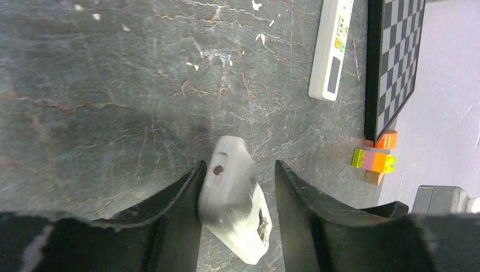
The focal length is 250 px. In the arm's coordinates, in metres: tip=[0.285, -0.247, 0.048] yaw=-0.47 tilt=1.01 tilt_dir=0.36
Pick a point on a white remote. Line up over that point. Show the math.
White remote: pixel (335, 15)
Going straight down, the gripper lands at: (240, 167)
Error right in the image ≈ 0.161 m
Error up in the image ≈ 0.119 m
Image right, in the arm's axes = (cos(yaw), sin(yaw)) = (cos(-0.47), sin(-0.47)) = (0.892, -0.453)
Image up, in the arm's axes = (-sin(yaw), cos(yaw)) = (0.453, 0.892)
Move = error right × image right + error up × image up = 0.161 × (0.892, -0.453) + 0.119 × (0.453, 0.892) = (0.198, 0.033) m
New position = tip + move = (0.285, -0.247) + (0.198, 0.033) = (0.483, -0.214) m
Length of the move = √(0.198² + 0.033²) = 0.201 m
Lined up to begin with (within 0.02 m)? 0.201 ≥ 0.02, so no
